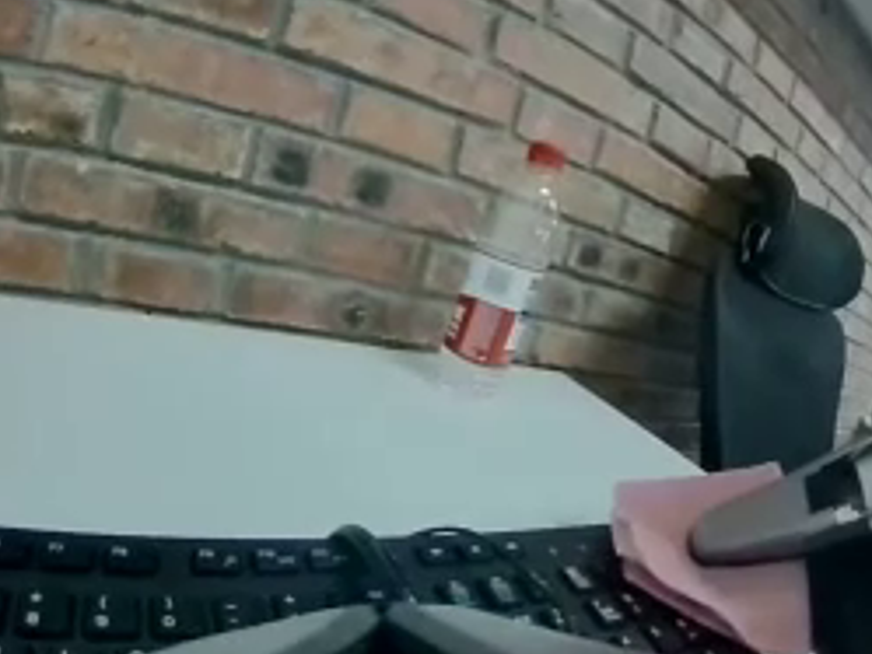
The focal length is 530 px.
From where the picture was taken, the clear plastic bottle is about 414 mm away.
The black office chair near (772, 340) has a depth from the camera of 556 mm.
